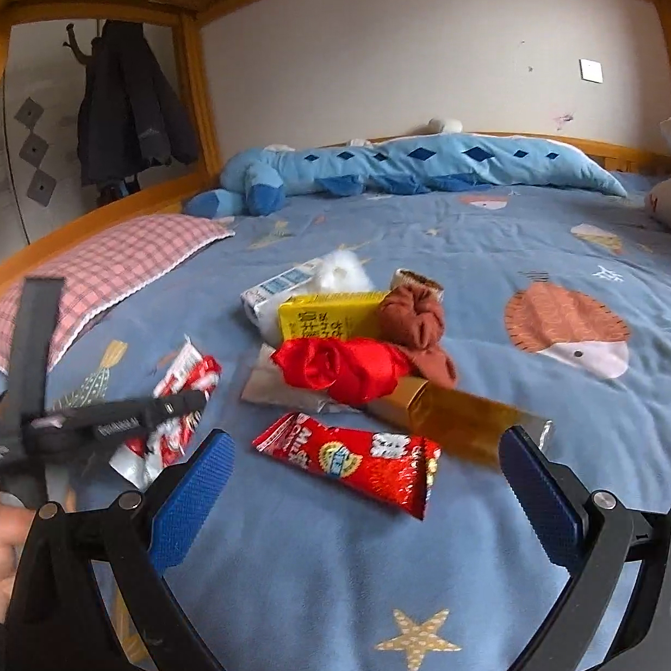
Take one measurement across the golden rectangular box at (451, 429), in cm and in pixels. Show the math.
Actual span ~ 3.8 cm
Opposite edges: (445, 451), (463, 391)
Apparent span = sqrt((463 - 445)**2 + (451 - 391)**2) = 63 px
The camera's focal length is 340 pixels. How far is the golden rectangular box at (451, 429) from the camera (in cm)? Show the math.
Depth = focal length * actual span / apparent span = 340 * 3.8 / 63 = 20.5 cm
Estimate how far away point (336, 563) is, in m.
0.14
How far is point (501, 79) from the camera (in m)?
0.84
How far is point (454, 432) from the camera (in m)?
0.19
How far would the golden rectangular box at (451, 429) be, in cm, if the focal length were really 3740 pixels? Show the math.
Depth = focal length * actual span / apparent span = 3740 * 3.8 / 63 = 225.6 cm
